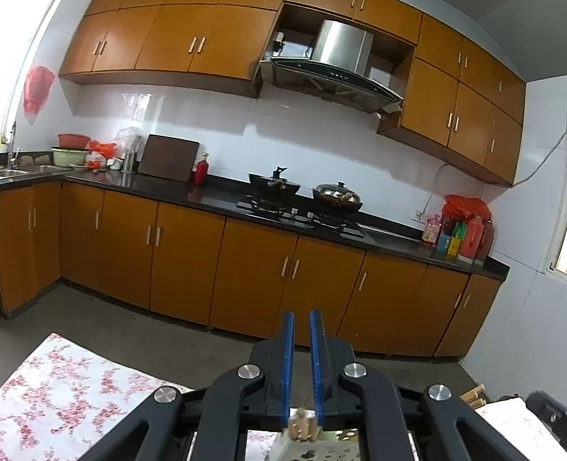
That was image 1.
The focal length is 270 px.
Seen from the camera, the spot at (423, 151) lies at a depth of 1.8 meters.
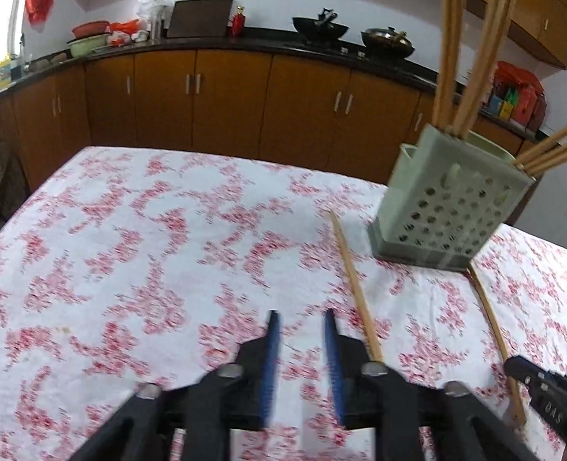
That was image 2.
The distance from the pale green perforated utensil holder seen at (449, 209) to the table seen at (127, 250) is 0.3 meters.
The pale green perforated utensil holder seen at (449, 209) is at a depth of 0.2 meters.
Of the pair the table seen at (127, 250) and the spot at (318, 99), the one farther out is the spot at (318, 99).
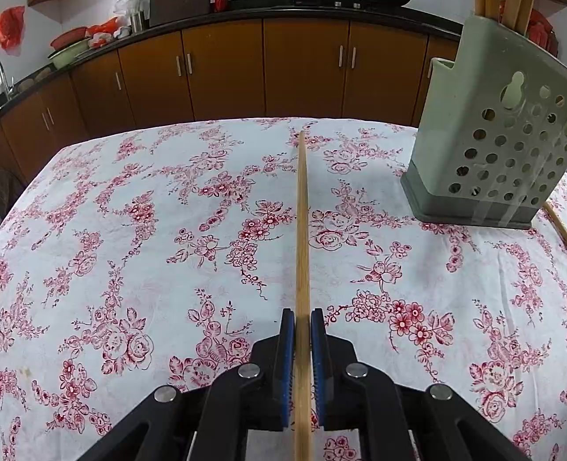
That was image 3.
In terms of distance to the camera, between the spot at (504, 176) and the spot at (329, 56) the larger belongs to the spot at (329, 56).
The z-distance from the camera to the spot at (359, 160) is 0.2 meters.
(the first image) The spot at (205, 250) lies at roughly 1.4 meters from the camera.
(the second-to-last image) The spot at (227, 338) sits 0.2 meters from the camera.
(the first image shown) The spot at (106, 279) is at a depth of 1.4 meters.
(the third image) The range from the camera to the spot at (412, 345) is 0.1 meters.
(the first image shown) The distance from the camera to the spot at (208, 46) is 1.3 meters.
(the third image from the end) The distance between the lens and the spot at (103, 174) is 1.5 meters.
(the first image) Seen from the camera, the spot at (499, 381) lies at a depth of 1.2 meters.
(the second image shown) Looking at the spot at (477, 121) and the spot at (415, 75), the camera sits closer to the spot at (477, 121).
